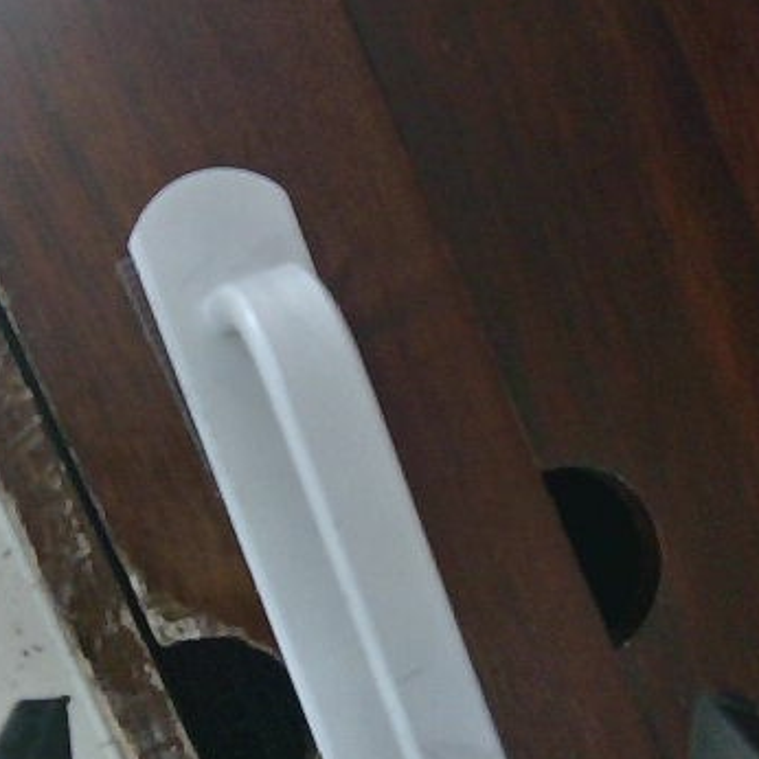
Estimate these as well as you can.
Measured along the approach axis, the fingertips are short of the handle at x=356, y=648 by 1.3 cm.
